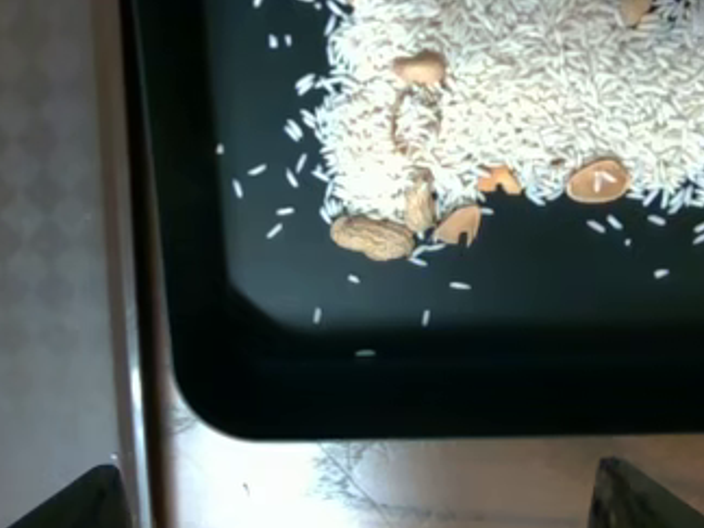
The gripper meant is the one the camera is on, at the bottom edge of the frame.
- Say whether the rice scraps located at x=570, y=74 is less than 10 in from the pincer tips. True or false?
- True
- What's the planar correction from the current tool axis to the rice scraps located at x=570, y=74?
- 2.7 in right / 1.4 in up
